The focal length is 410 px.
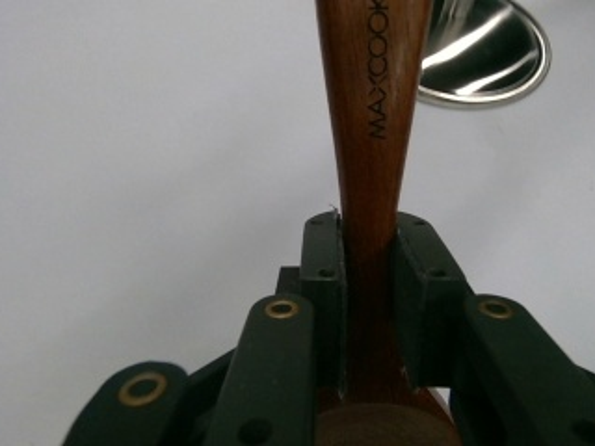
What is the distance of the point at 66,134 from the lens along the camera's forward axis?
251 mm

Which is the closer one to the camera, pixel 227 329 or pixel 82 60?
pixel 227 329

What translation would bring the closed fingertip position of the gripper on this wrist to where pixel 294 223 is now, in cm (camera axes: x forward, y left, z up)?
(10.4, 1.8, 0.7)

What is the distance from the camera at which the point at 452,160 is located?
0.237 m

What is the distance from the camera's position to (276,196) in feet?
0.741

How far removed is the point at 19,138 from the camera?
0.819ft

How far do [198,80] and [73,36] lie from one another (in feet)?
0.345

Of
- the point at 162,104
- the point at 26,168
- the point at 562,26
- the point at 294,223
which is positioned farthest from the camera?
the point at 562,26

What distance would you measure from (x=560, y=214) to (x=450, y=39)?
0.147m

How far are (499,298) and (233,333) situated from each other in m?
0.139

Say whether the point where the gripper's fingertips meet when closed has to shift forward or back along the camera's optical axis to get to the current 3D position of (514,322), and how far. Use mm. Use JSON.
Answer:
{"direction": "back", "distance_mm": 47}

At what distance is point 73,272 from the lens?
206 millimetres

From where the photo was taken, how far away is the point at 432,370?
0.261ft

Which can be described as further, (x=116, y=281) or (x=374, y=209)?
(x=116, y=281)

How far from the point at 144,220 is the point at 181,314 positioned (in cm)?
5.8

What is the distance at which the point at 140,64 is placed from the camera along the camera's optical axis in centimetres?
28.1

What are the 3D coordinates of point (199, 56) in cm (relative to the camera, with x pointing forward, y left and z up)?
(28.4, 6.7, 11.6)

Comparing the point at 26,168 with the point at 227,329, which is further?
the point at 26,168

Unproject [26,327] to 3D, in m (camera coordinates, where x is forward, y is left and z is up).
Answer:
(0.192, 0.124, -0.048)

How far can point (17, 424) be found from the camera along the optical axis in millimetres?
172

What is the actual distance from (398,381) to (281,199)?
14.2 centimetres

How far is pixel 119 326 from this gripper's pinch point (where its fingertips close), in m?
0.133

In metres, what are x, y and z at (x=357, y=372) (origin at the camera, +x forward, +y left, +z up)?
(0.100, -0.015, -0.037)

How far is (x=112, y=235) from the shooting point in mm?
216

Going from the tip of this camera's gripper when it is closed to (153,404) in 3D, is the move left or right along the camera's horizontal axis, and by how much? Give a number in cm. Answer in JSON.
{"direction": "left", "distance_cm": 3.6}

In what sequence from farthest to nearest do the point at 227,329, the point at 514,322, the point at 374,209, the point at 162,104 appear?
the point at 162,104 > the point at 227,329 > the point at 374,209 > the point at 514,322

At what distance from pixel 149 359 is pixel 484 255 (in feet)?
0.561
